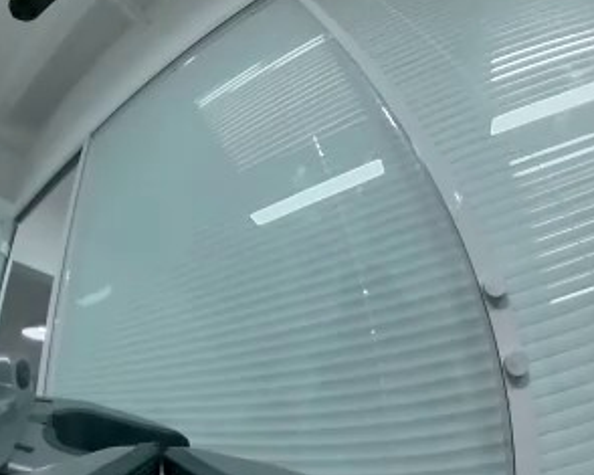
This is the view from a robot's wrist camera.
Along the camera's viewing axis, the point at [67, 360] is 25.3 in out.
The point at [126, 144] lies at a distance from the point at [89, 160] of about 10.2 in.
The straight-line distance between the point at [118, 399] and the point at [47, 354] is 15.6 in.
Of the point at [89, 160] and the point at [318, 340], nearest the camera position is the point at [318, 340].
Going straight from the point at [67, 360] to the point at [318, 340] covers 28.0 in.
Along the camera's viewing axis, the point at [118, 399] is 21.0 in out.
